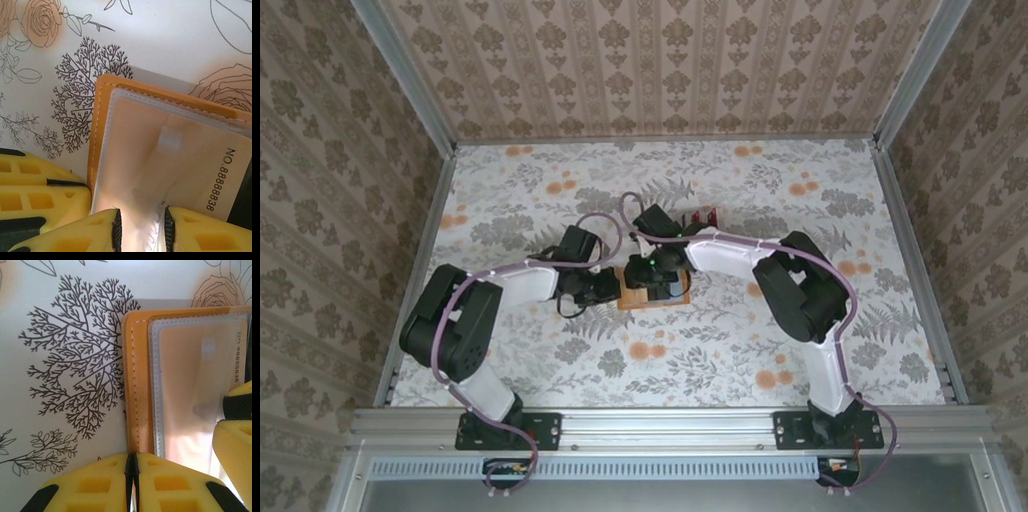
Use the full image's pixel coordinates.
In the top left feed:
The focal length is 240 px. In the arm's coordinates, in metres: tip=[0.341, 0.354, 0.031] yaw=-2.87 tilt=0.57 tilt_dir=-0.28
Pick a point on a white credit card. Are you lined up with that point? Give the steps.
White credit card: at (188, 164)
Where the gripper would land: (151, 210)
Error right in the image ≈ 0.015 m
Error up in the image ≈ 0.022 m
Image right, in the arm's axes = (cos(yaw), sin(yaw)) = (cos(-2.87), sin(-2.87)) = (-0.963, -0.268)
Image up, in the arm's axes = (-sin(yaw), cos(yaw)) = (0.268, -0.963)
Move = error right * image right + error up * image up = 0.015 * (-0.963, -0.268) + 0.022 * (0.268, -0.963) = (-0.009, -0.025) m
Target = tip + move = (0.341, 0.354) + (-0.009, -0.025) = (0.332, 0.329) m
Length of the move = sqrt((-0.009)^2 + (-0.025)^2) = 0.027 m
Lined up (within 0.02 m)? 0.027 >= 0.02, so no
